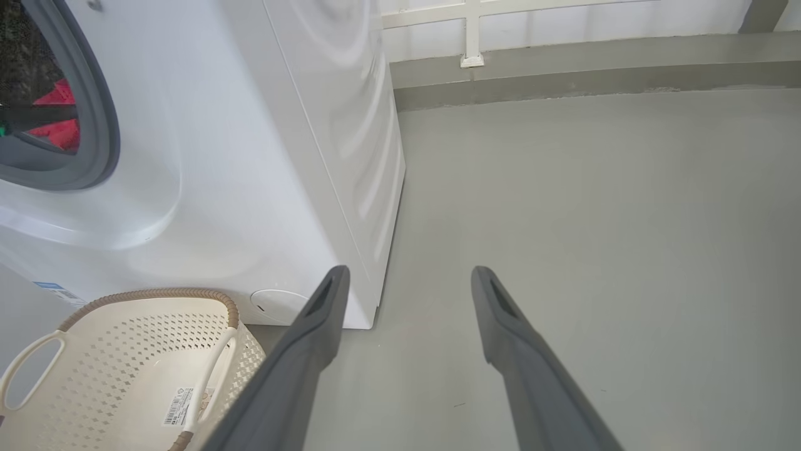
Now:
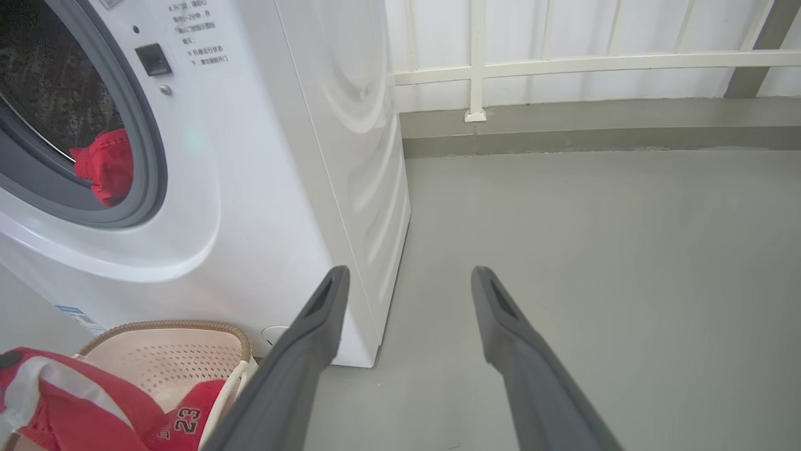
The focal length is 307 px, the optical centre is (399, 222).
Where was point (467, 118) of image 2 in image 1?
[463, 63]
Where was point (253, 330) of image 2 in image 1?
[240, 294]
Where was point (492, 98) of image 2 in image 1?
[490, 41]
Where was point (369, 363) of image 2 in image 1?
[368, 325]
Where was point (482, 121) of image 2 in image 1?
[480, 65]
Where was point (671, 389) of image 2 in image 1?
[685, 337]
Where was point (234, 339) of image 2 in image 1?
[221, 306]
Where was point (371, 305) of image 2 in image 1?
[366, 264]
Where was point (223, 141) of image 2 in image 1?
[165, 64]
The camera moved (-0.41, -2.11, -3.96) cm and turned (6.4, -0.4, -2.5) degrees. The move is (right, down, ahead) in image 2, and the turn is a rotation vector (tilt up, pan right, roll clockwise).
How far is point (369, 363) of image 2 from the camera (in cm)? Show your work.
Match in image 1: (368, 325)
Lens distortion: small
With the camera's turn undone = (368, 325) rotated by (-6.4, 0.4, 2.5) degrees = (363, 363)
Shift in x = 363 - 369 = -6 px, too small to triangulate
Estimated depth ≈ 45.0 cm
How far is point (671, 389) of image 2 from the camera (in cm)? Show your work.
Match in image 1: (685, 337)
Lens distortion: too large to triangulate
Estimated depth ≈ 39.3 cm
